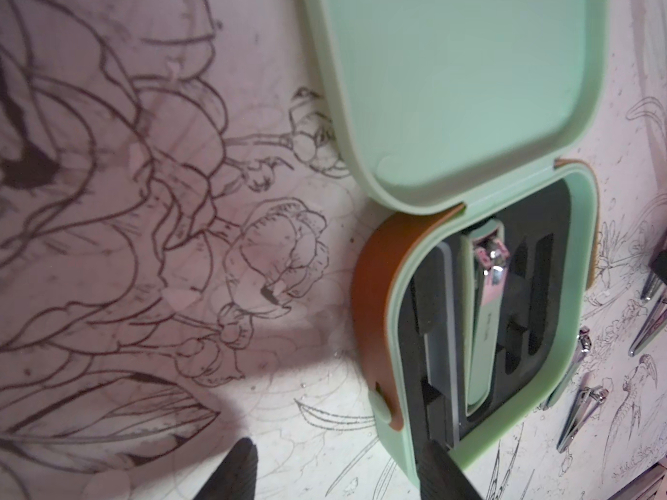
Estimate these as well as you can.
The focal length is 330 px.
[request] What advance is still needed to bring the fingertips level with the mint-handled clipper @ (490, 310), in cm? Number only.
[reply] 3.8
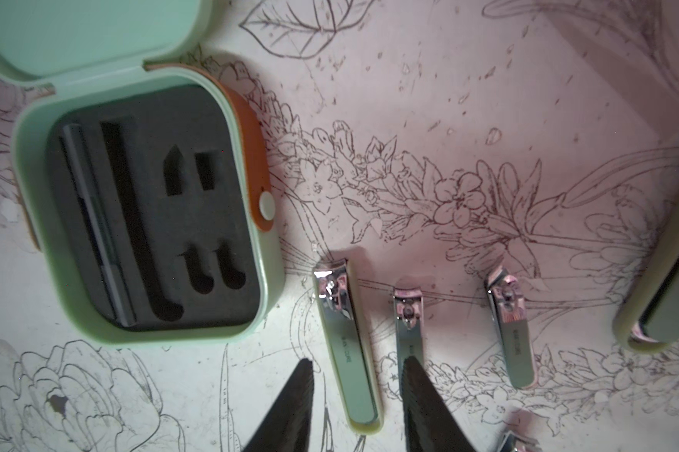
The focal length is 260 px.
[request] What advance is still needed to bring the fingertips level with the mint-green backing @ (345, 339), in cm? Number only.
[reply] 2.1
